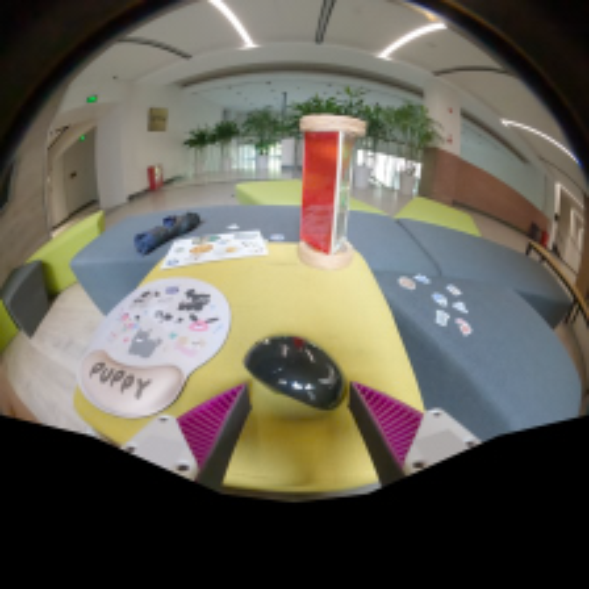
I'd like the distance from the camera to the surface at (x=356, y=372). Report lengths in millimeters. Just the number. 225
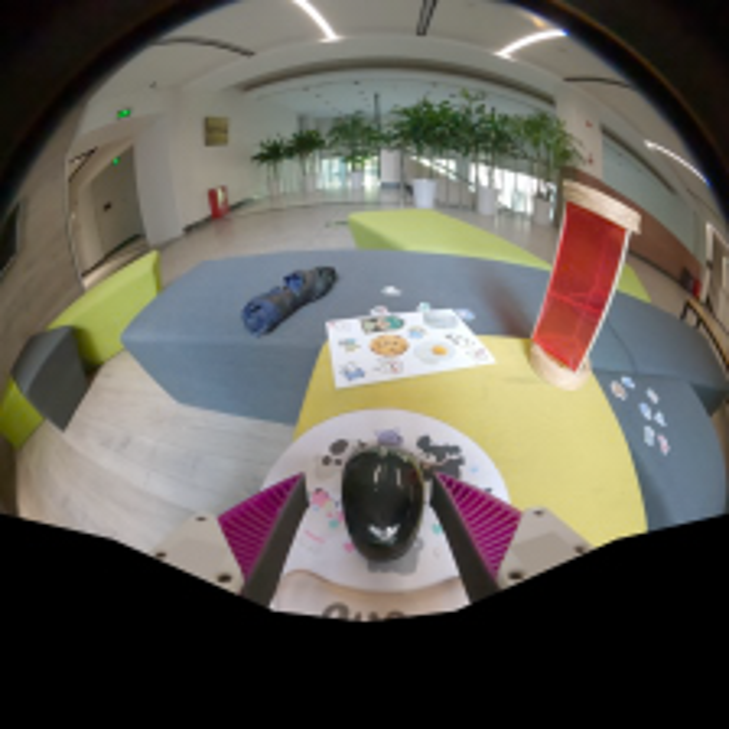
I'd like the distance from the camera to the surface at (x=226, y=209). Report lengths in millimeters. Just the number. 4237
